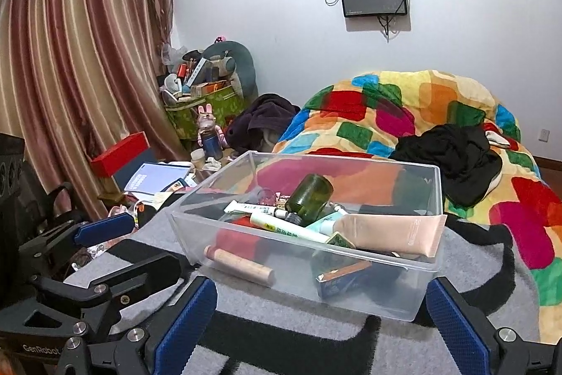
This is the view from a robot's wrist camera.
[request] Would turning the camera to the right make the beige tube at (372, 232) drift toward the edge of the frame?
[reply] No.
[request] Is a rightward sweep from the image centre the one that risks meeting the beige tube?
[reply] Yes.
